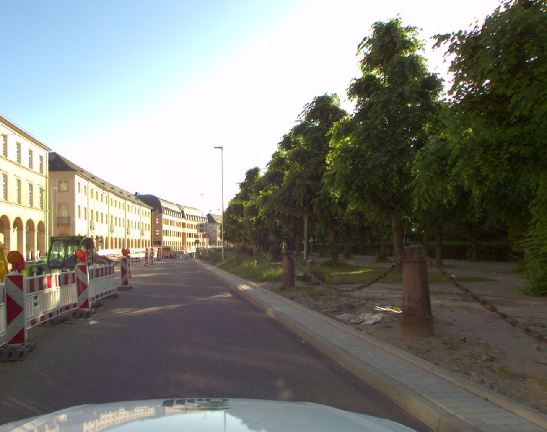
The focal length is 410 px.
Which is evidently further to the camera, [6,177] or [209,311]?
[6,177]

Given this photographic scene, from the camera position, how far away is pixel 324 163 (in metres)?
23.2

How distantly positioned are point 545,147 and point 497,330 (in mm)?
6559

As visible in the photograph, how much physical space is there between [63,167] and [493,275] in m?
57.7

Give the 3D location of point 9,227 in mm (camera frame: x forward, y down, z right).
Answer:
(35542, 984, -25790)

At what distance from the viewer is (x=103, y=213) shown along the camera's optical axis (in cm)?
7461

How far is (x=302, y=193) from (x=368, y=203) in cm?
534

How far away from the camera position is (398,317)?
614 centimetres

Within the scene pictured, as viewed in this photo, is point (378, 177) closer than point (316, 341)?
No

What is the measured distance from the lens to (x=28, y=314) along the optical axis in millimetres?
5492

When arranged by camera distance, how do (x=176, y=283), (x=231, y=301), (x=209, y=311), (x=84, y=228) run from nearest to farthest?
1. (x=209, y=311)
2. (x=231, y=301)
3. (x=176, y=283)
4. (x=84, y=228)

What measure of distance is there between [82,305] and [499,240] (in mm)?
40499

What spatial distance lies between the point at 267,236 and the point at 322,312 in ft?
121

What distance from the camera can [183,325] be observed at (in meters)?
7.53

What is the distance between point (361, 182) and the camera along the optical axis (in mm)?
16945

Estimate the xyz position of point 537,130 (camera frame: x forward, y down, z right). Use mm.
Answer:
(11380, -1947, 6051)

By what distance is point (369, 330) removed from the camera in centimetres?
647

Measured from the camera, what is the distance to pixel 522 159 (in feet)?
38.5

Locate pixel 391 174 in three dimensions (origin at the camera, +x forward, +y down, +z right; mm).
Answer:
(16867, -1502, 4239)

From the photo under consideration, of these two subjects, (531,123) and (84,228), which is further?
(84,228)

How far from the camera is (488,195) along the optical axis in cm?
2138

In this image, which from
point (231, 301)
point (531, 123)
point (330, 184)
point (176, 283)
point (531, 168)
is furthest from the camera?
point (330, 184)

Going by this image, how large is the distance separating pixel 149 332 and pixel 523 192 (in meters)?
17.7
